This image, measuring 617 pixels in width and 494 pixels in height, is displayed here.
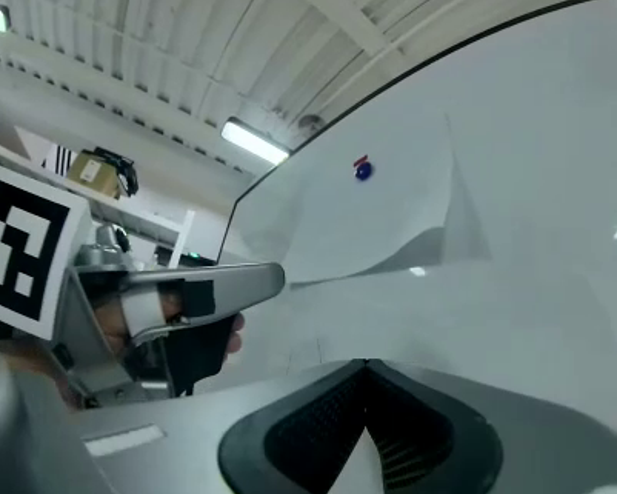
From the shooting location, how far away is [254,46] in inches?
52.90

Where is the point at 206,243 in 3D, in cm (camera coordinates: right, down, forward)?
(-181.2, -5.5, 414.5)

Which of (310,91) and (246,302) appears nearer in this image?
(246,302)

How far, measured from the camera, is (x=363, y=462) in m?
0.176

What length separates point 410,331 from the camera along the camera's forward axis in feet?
0.632

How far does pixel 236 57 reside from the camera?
143.7 centimetres

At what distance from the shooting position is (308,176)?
18.90 inches

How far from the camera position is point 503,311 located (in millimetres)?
132

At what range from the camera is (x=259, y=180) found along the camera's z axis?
0.764m

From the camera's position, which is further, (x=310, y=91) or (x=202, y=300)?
(x=310, y=91)

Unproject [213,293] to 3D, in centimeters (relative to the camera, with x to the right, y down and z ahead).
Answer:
(-5.7, 2.7, 13.7)

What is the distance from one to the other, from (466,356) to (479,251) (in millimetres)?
90

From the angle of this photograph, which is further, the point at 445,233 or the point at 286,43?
the point at 286,43

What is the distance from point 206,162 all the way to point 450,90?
2.817 meters

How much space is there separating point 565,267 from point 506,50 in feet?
1.036

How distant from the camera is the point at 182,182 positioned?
2521 millimetres

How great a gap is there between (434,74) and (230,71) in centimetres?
184.2

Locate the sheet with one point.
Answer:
[377, 220]
